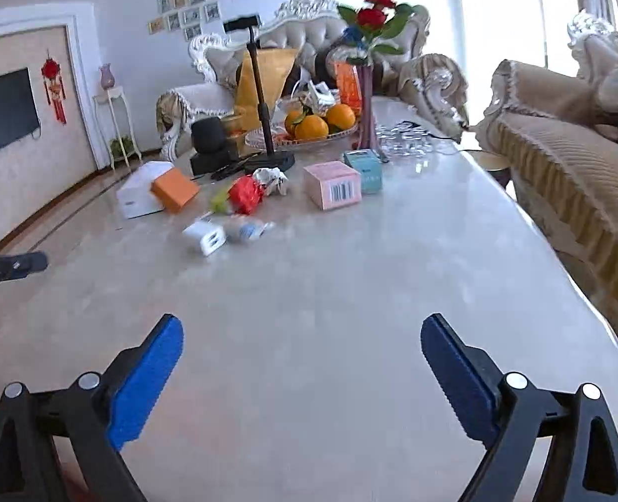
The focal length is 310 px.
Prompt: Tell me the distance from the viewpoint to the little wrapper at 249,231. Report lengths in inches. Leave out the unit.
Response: 15.1

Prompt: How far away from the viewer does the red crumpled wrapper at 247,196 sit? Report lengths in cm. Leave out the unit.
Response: 43.8

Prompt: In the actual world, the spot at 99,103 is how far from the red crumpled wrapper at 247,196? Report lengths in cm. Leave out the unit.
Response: 360.9

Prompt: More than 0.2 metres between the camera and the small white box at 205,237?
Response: yes

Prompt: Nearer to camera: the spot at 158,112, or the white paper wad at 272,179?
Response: white paper wad at 272,179

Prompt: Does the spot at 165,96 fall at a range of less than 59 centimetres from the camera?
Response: no

